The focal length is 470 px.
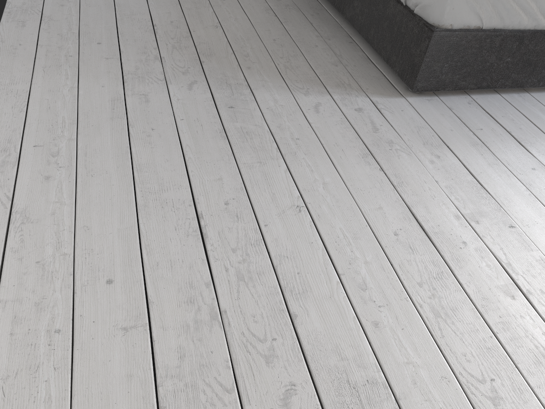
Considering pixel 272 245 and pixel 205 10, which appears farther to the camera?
pixel 205 10

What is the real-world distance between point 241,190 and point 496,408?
0.92 m

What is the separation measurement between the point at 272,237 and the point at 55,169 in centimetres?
73

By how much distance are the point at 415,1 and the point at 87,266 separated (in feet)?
5.51

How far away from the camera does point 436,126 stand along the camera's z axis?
1992 millimetres

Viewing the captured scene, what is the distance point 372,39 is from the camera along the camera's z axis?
2.40 meters

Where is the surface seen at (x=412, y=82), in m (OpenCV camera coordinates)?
(0.62, -0.54, 2.11)

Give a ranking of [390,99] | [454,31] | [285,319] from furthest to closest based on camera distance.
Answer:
[390,99]
[454,31]
[285,319]

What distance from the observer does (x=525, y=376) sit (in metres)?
1.17

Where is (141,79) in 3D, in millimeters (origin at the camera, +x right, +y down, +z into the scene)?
(-550, -516, 1978)

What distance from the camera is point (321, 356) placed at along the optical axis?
3.73 feet

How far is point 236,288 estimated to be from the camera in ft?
4.10

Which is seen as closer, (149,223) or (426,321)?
(426,321)

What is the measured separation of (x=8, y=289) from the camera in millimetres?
1164

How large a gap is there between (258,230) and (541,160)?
4.10ft

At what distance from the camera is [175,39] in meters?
2.30

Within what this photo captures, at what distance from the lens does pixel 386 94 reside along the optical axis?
2.14 m

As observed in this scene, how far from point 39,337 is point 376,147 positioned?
1.30 metres

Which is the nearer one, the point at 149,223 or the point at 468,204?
the point at 149,223

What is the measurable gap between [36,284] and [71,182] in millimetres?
393

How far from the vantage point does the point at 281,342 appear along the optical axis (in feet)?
3.77

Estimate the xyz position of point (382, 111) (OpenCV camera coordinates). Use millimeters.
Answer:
(475, -394, 2029)

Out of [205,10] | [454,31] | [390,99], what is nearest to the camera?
[454,31]
